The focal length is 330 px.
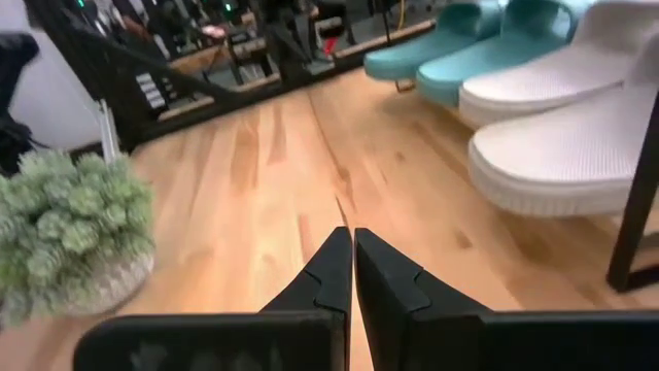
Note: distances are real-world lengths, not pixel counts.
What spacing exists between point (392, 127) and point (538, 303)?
28.5 centimetres

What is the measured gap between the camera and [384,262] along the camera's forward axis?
0.260 ft

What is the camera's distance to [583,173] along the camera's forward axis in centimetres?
18.1

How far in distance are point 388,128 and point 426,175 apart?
126 millimetres

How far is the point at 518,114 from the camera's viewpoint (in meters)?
0.256

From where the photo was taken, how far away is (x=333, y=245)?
3.58 inches

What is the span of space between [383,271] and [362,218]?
0.789 feet

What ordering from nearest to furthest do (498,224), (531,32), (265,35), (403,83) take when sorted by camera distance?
(498,224), (531,32), (265,35), (403,83)

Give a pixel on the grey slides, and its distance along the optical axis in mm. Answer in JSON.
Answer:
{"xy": [577, 155], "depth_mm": 194}

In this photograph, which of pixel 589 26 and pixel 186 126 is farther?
pixel 186 126

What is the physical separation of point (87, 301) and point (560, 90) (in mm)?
406

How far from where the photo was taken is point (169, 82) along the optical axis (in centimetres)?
69.4

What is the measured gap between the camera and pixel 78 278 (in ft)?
0.840

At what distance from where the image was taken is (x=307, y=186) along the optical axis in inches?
15.27

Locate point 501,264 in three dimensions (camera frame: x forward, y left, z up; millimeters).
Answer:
(234, -121, -56)

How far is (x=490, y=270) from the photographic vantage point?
232 mm

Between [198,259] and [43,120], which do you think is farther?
[43,120]

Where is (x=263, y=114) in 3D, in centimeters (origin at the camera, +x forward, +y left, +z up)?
(63.2, 12.4, 12.9)
